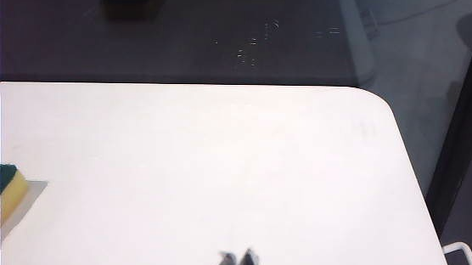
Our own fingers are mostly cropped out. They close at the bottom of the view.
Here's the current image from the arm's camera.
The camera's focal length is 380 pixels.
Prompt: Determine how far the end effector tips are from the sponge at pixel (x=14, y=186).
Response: Around 28.4 centimeters, I'd say.

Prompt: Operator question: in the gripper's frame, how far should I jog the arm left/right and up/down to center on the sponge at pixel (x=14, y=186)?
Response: Move the gripper 19.8 centimeters to the left and 12.9 centimeters down.

